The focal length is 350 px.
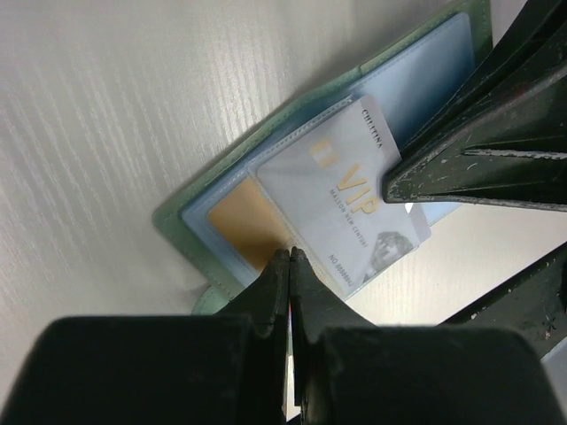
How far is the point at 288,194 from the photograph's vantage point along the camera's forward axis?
14.1cm

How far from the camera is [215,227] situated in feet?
0.448

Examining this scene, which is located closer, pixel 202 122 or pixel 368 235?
pixel 202 122

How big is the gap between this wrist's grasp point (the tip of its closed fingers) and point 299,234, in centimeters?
1.1

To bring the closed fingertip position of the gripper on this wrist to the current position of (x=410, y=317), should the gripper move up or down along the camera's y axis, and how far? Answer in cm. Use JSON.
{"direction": "down", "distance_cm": 5.0}

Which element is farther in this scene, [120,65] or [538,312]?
[538,312]

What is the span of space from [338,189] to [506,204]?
0.072 m

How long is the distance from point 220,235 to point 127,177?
40 millimetres

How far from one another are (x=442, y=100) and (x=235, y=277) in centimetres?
12.4

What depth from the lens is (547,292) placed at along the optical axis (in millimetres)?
316

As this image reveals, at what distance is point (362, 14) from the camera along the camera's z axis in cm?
14.7

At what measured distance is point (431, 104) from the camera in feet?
0.519

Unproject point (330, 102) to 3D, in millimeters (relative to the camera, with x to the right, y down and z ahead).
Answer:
(17, -45, 140)

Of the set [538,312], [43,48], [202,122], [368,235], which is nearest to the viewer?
[43,48]

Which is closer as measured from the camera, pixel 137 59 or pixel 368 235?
pixel 137 59

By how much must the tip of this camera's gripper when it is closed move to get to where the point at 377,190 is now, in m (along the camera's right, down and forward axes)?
(0.039, -0.029, 0.006)

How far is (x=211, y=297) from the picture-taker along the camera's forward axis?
147 millimetres

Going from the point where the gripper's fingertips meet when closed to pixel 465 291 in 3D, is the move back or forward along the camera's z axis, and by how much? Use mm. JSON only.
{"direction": "forward", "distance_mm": 103}

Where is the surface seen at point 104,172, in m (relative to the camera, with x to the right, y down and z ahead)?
(-0.062, -0.014, 0.116)

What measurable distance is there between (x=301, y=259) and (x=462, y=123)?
0.264 feet

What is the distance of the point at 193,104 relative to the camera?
124mm

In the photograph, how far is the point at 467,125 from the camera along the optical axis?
0.130 m

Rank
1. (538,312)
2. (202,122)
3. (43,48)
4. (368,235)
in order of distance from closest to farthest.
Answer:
(43,48) < (202,122) < (368,235) < (538,312)

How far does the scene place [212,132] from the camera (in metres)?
0.130

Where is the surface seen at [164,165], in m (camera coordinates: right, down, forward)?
(-0.045, -0.017, 0.125)

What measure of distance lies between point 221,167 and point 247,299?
6.1 cm

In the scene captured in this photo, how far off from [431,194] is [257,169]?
77 mm
